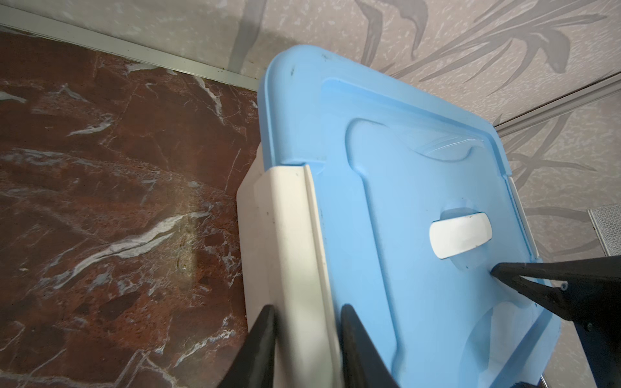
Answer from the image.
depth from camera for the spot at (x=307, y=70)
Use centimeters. It's about 11.9 centimeters away.
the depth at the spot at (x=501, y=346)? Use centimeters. 16.7 centimeters from the camera.
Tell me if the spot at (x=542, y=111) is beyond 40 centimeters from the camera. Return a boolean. True
